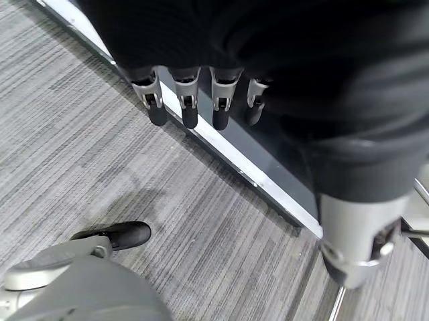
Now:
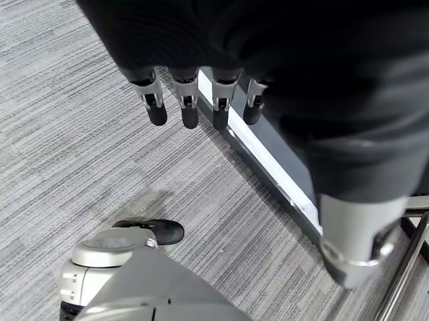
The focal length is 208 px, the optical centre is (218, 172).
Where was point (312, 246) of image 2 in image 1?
[278, 217]
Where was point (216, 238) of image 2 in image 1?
[185, 229]
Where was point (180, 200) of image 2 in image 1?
[141, 198]
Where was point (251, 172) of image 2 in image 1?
[211, 158]
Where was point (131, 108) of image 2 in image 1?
[66, 109]
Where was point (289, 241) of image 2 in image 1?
[258, 217]
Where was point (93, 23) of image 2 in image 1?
on the gripper
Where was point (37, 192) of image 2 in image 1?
out of view
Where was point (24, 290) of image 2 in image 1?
out of view
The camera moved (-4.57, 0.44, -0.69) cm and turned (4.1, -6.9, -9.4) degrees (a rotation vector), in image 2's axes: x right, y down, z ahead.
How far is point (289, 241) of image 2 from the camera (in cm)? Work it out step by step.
Same point in image 1: (258, 217)
Lens distortion: small
Without the rotation = (258, 217) rotated by (-4.1, 6.9, 9.4) degrees = (276, 243)
Parallax in x = 276 - 289 = -13 px
Pixels from centre = 276 - 218 = 58 px
Depth = (focal length * move right - pixels from centre * move ahead) / parallax = (208 * (-4.57) - 58 * (-0.69)) / (-13) = (-950.56 - (-40.02)) / (-13) = -910.54 / (-13) = 70.0 cm
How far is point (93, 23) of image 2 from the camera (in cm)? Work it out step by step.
Same point in image 1: it moves with the camera, so can't triangulate
Depth ≈ 6.6 cm
